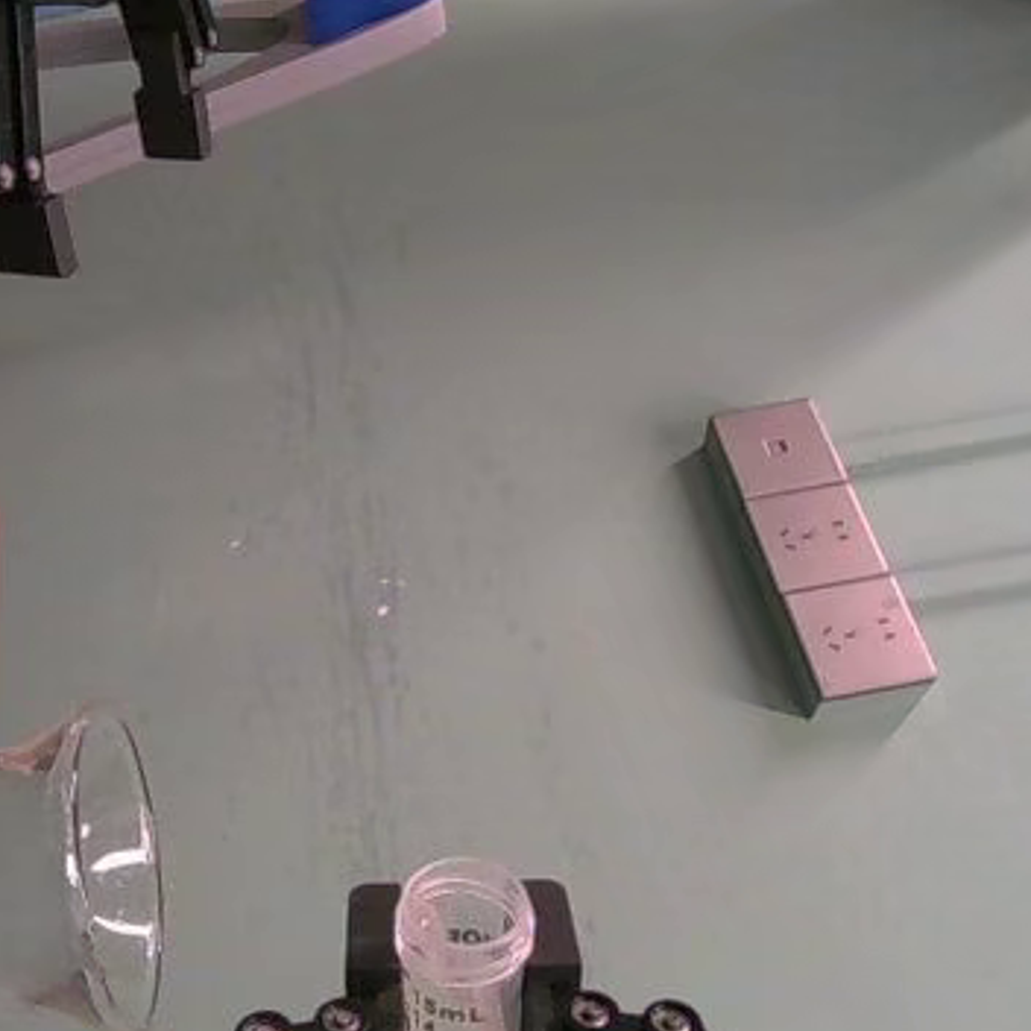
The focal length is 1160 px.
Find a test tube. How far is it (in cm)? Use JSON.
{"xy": [464, 909], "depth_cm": 14.9}
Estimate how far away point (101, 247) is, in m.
1.12
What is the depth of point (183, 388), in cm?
101.1
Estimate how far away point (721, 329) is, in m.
1.03
